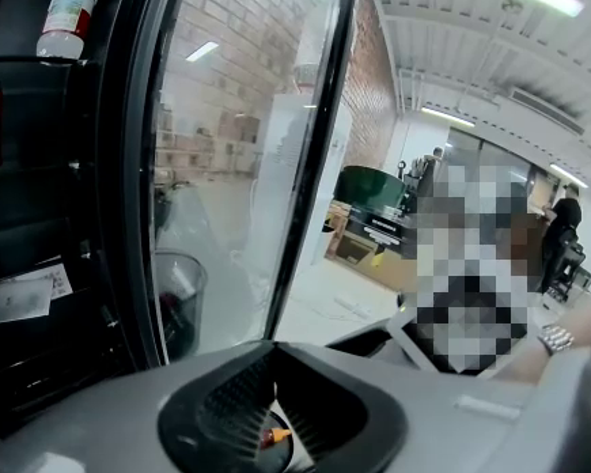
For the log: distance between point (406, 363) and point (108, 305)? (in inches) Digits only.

17.0

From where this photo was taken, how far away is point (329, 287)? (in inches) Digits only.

42.7

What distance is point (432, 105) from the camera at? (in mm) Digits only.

3782

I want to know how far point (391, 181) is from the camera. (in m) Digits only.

1.896

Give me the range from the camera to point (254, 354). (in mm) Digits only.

89

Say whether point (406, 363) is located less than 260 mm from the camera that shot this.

yes

